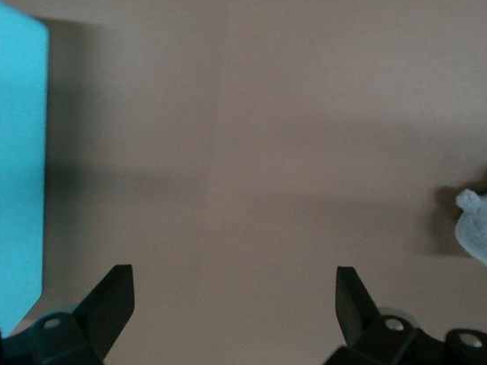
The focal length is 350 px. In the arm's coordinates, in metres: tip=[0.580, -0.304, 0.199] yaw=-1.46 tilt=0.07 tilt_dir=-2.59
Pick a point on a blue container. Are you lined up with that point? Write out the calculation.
Blue container: pixel (7, 40)
Spot straight below the gripper: (241, 186)
Gap right in the image: about -0.185 m
Gap up in the image: about 0.140 m
Image right, in the arm's axes = (cos(yaw), sin(yaw)) = (cos(-1.46), sin(-1.46)) = (0.111, -0.994)
Image up, in the arm's axes = (-sin(yaw), cos(yaw)) = (0.994, 0.111)
Move = gap right * image right + gap up * image up = -0.185 * (0.111, -0.994) + 0.140 * (0.994, 0.111) = (0.119, 0.199) m
Goal = tip + move = (0.580, -0.304) + (0.119, 0.199) = (0.699, -0.105) m
Length of the move = sqrt(0.119^2 + 0.199^2) = 0.232 m
Lined up (within 0.02 m)? 0.232 >= 0.02, so no
